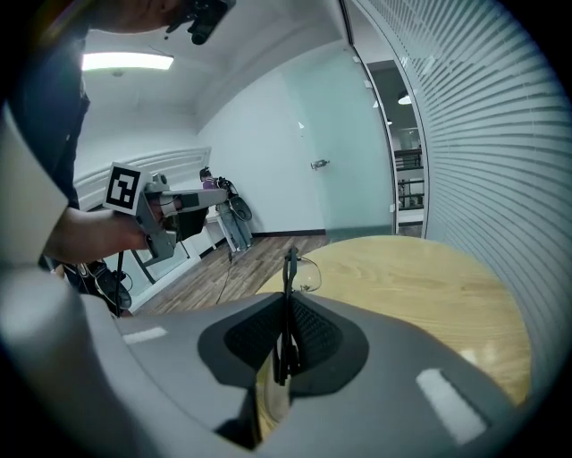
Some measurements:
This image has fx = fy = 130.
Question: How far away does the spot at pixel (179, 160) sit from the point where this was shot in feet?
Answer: Roughly 6.7 feet.

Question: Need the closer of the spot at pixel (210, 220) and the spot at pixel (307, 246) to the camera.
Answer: The spot at pixel (307, 246), I think.

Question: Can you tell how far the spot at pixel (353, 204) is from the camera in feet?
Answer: It's 5.1 feet away.

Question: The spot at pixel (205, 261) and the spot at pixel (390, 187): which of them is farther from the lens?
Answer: The farther one is the spot at pixel (205, 261).

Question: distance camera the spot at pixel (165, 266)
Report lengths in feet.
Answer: It's about 6.4 feet away.

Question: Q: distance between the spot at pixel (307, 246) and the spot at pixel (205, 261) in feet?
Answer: My estimate is 6.4 feet.

